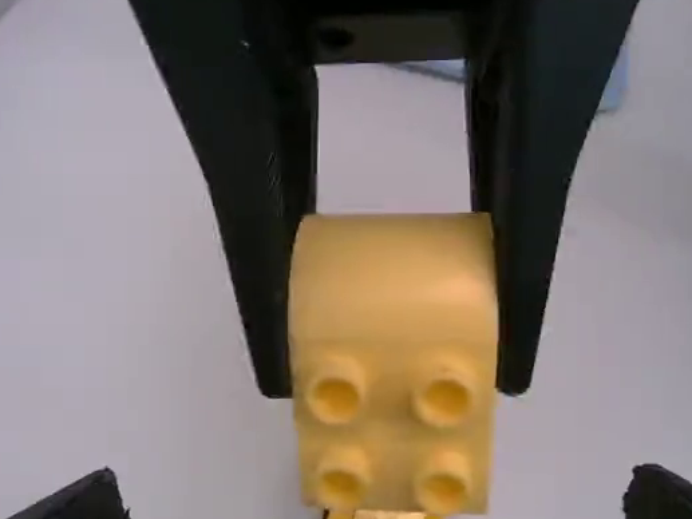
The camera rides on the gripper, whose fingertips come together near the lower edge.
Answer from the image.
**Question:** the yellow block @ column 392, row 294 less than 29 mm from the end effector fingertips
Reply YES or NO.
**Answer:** NO

